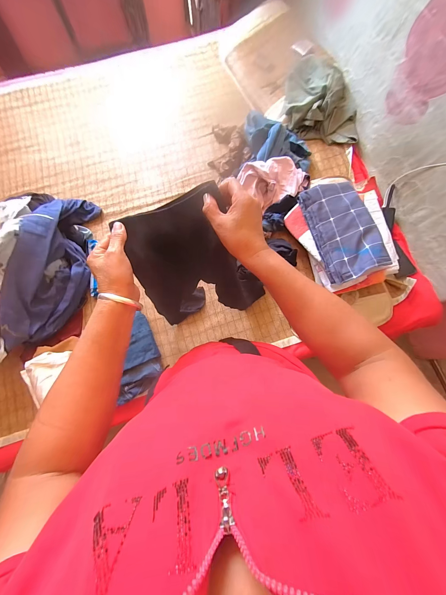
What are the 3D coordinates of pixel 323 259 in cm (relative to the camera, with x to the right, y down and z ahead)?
(35.9, -13.7, 84.5)

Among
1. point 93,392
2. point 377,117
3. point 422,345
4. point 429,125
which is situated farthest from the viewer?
point 422,345

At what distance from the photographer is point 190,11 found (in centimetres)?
159.6

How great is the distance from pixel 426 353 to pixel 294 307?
4.176 feet

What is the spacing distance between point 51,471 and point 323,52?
1.604m

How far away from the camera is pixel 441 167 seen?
82.6 centimetres

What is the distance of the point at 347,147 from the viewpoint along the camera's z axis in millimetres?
1047

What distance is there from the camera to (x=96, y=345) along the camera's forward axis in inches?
12.09

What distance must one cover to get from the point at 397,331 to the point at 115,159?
142.5 cm

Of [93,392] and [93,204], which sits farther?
[93,204]

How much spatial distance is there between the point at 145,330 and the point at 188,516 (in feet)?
2.653

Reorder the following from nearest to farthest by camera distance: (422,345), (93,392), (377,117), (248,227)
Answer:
(93,392)
(248,227)
(377,117)
(422,345)

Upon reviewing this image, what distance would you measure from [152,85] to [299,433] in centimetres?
165.0

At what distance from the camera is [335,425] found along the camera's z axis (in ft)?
0.585

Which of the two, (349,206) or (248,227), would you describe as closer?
(248,227)

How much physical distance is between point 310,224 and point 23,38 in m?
2.158

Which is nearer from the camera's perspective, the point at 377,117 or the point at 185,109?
the point at 377,117

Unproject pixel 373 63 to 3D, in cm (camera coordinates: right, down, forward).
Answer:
(59.2, -92.5, 93.1)

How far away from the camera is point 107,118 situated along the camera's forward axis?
117.2 cm

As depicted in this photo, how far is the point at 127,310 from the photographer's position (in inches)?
13.35

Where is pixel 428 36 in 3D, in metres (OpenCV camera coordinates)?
(0.673, -0.857, 0.774)

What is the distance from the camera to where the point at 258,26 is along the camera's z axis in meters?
1.227

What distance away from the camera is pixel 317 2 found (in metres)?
1.074
